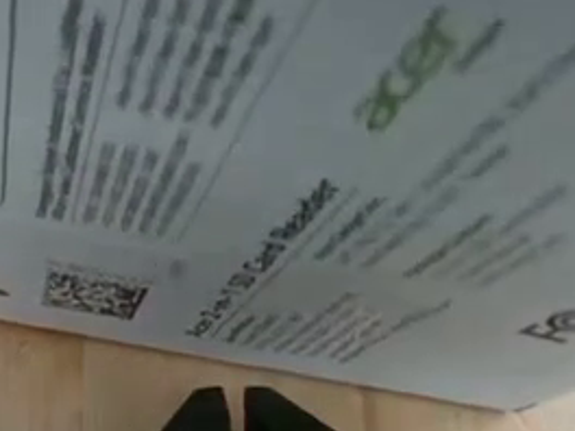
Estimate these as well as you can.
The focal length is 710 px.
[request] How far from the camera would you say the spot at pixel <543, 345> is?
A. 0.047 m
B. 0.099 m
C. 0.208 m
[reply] B
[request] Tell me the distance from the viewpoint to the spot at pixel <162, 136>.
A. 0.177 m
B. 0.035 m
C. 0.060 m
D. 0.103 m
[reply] C
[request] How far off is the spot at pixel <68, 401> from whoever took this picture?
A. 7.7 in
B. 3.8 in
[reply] B
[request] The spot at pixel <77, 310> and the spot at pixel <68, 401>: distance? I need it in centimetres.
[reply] 1.5 cm
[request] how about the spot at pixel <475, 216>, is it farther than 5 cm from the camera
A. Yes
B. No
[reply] A
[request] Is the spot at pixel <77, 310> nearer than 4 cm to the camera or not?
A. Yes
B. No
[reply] B
